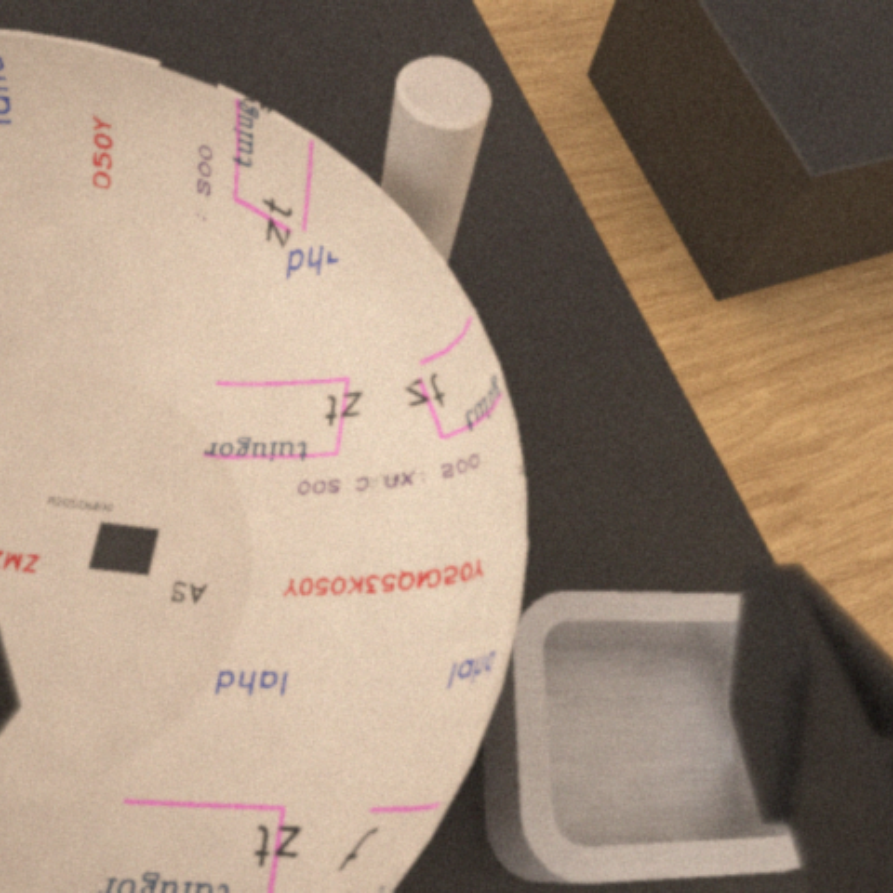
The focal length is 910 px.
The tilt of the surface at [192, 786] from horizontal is 25°.
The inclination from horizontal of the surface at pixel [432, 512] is 47°.
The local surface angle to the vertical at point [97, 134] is 30°.
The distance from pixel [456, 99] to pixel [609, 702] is 6 inches.
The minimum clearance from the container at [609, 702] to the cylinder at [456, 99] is 4 inches.
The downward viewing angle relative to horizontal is 64°.
